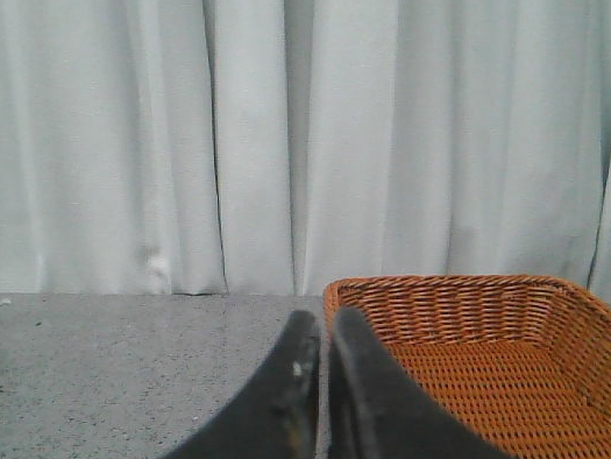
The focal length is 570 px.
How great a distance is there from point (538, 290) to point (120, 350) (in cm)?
40.2

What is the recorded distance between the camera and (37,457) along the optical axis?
1.342 ft

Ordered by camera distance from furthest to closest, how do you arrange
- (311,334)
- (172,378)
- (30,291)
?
1. (30,291)
2. (172,378)
3. (311,334)

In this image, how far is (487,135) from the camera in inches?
25.26

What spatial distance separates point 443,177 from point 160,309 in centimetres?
35.1

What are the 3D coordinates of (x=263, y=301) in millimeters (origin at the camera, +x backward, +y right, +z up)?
(-673, -49, -83)

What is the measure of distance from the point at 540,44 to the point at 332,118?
0.739 feet

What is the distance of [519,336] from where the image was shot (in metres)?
0.546

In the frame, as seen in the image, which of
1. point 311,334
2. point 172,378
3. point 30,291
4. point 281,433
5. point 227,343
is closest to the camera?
point 281,433

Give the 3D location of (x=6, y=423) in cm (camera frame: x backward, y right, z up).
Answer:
(-44.6, -22.4, -14.5)

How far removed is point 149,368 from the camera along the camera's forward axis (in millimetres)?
525

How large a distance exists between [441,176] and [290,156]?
171 millimetres

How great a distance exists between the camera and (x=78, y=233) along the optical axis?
668 millimetres

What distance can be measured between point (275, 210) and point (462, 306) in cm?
22.7

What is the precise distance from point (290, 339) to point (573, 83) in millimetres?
596

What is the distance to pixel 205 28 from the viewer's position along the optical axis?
1.997ft

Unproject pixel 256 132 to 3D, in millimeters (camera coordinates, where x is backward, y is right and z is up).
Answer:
(-613, -52, 104)

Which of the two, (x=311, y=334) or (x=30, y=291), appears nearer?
(x=311, y=334)

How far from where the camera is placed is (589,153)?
0.616 meters

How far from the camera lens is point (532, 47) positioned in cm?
58.2

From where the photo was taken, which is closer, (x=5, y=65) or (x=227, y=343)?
(x=227, y=343)

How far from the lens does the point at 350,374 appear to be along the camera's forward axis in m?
0.086

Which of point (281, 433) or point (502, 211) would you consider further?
point (502, 211)
